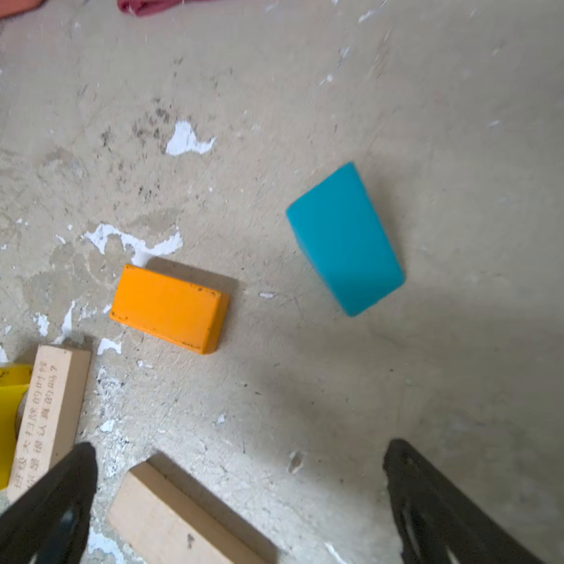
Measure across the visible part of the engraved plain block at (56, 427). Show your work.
True span: about 3.0 cm
Edges: (21, 420), (76, 431)
Span in the image = sqrt((76 - 21)^2 + (431 - 420)^2) = 56 px
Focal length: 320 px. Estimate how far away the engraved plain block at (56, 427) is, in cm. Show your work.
Distance from the camera = focal length * true span / span in the image = 320 * 3.0 / 56 = 17.1 cm
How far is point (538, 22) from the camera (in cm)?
14.2
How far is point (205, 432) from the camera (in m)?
0.15
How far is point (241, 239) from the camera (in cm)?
16.6
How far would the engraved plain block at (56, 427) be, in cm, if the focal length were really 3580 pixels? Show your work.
Distance from the camera = focal length * true span / span in the image = 3580 * 3.0 / 56 = 191.8 cm
